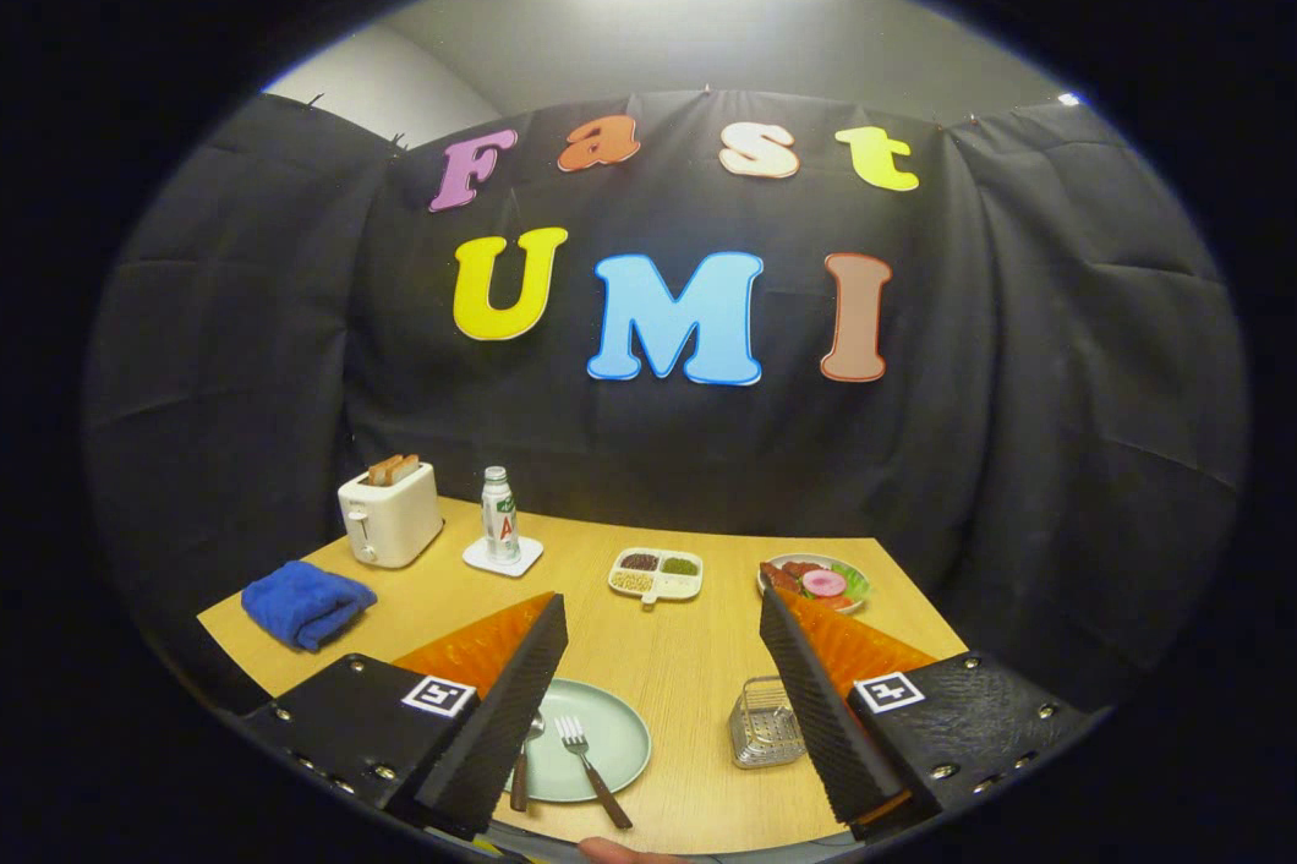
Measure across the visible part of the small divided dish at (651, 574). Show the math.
True size ≈ 16.5 cm
Opposite edges: (608, 573), (700, 583)
Size in pixels = √((700 - 608)² + (583 - 573)²) = 93 px
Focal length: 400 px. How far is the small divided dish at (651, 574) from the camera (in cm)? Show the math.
Distance from the camera = focal length · true size / size in pixels = 400 · 16.5 / 93 = 71.0 cm
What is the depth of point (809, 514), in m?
0.827
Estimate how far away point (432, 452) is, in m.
1.003
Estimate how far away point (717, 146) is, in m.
0.682
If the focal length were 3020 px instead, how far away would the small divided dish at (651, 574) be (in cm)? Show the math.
Distance from the camera = focal length · true size / size in pixels = 3020 · 16.5 / 93 = 535.8 cm
